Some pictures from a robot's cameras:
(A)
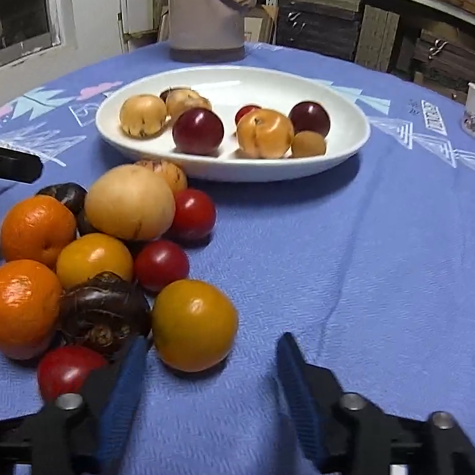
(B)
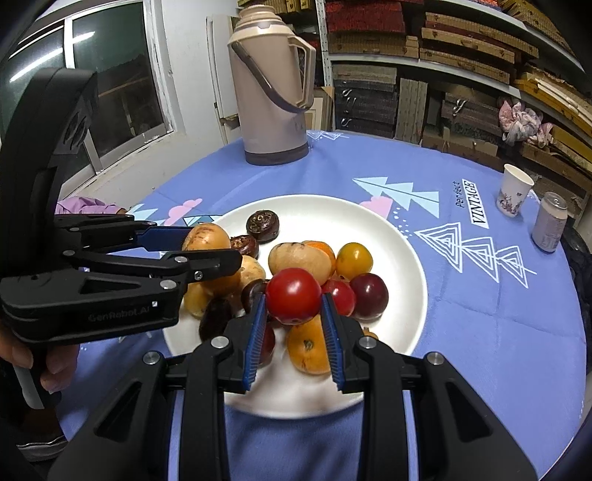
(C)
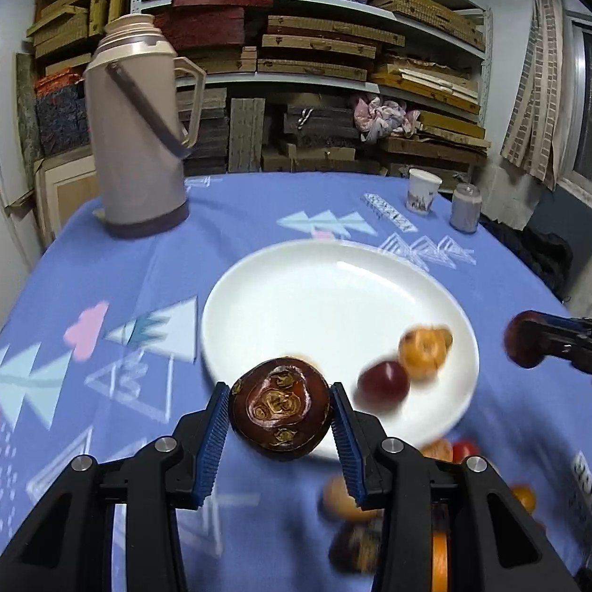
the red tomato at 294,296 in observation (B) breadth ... 28 millimetres.
